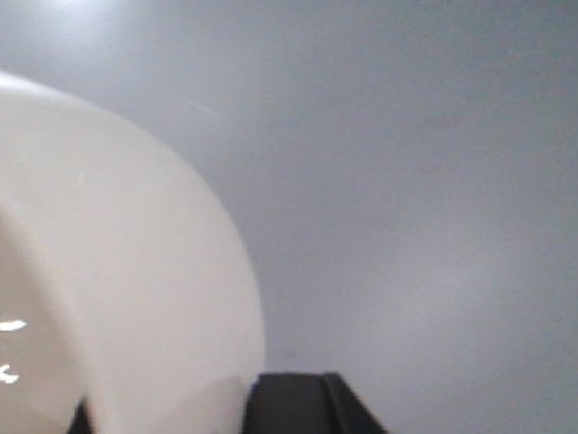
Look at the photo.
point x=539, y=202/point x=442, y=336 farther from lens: point x=539, y=202
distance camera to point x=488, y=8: 2.13 m
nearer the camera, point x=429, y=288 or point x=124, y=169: point x=124, y=169
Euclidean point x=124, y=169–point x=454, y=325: 1.34 m
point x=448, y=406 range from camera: 1.31 m
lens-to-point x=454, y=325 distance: 1.41 m
